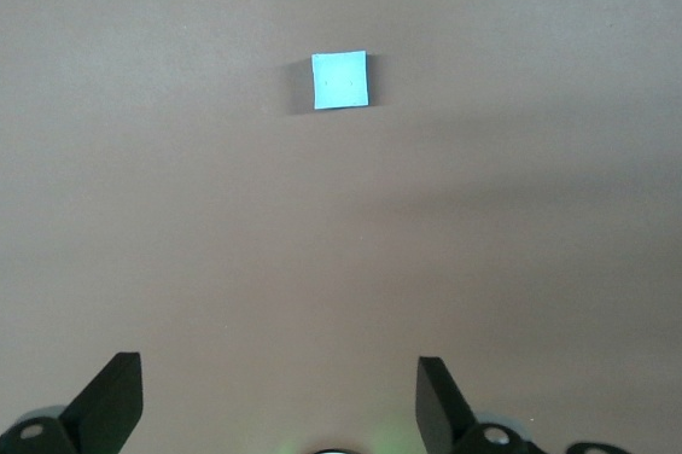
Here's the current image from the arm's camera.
(1) open gripper how much for the light sky-blue matte cube?
Solution: around 2 inches
(2) Give me the depth of the light sky-blue matte cube.
Solution: around 20 inches
